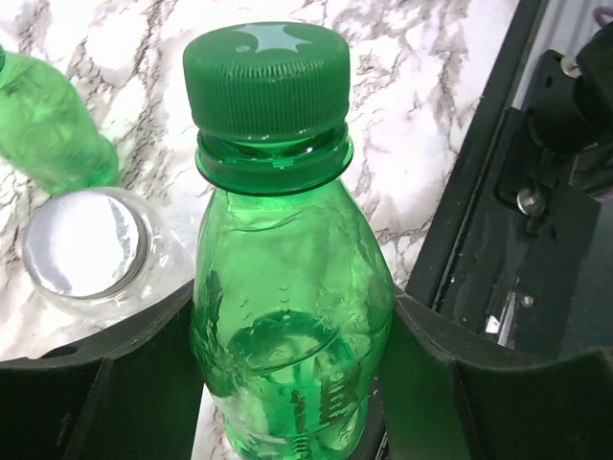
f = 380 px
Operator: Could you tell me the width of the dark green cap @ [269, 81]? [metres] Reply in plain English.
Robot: Around 0.029 meters, I'd say.
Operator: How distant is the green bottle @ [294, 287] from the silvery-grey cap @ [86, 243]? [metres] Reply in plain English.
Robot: The distance is about 0.137 meters.
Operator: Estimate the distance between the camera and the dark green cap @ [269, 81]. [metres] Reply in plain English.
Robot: That's 0.058 meters.
